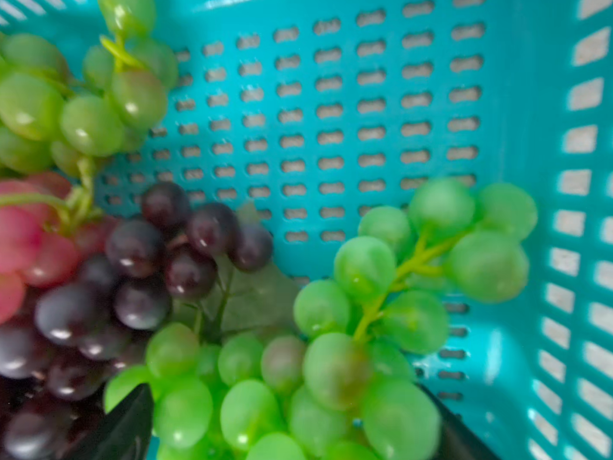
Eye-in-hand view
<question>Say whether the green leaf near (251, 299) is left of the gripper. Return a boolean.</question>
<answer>true</answer>
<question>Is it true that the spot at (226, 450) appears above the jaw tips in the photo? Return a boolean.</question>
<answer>false</answer>
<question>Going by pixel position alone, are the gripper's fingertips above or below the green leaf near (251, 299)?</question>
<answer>below</answer>
